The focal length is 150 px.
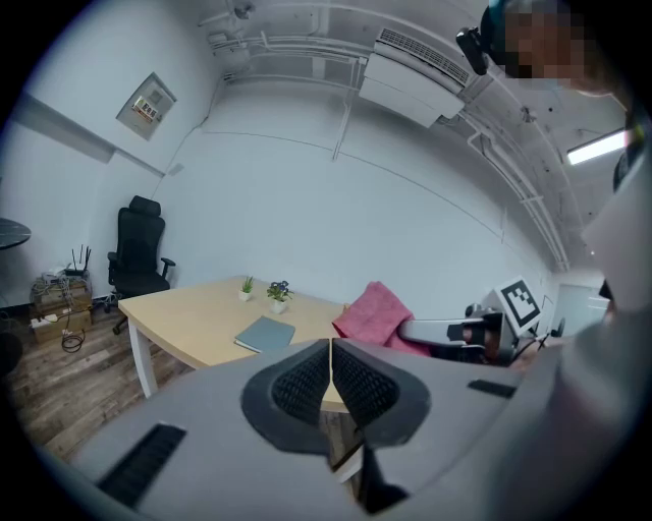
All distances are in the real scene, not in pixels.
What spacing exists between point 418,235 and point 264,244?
1488 millimetres

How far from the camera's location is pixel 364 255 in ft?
4.480

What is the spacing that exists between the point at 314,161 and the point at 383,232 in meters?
0.974

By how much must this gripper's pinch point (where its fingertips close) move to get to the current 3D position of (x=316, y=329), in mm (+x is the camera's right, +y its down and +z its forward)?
(-53, 272, 563)

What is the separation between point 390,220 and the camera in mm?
1387

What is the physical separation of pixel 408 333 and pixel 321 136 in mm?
1848

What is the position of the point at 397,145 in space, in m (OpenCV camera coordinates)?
(0.812, -1.296, 1.408)

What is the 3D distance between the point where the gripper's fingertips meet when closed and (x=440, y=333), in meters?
0.127

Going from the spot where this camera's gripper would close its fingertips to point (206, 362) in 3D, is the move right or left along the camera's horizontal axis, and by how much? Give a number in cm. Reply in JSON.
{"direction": "left", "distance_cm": 28.6}

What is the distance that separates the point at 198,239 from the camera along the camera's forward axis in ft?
4.253

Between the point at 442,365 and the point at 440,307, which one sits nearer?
the point at 442,365

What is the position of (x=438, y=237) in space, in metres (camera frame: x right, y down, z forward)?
(1.196, -0.230, 1.412)

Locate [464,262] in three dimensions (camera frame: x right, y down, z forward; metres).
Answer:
(1.599, 0.033, 1.428)

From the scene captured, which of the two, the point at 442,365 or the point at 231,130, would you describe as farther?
the point at 231,130

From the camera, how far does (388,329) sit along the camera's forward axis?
172 millimetres

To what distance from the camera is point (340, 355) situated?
0.095 m

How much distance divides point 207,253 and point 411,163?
235.1 cm

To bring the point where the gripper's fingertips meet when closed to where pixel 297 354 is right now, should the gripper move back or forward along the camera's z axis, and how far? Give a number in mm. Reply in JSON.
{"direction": "back", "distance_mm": 26}

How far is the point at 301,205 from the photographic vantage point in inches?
53.21

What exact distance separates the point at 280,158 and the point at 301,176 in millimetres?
315

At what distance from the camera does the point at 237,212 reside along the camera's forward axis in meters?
1.325

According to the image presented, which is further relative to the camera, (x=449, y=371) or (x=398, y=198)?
(x=398, y=198)

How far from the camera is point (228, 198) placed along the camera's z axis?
1.324 meters

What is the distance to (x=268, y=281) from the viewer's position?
1318mm

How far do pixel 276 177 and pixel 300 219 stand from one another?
1.630ft
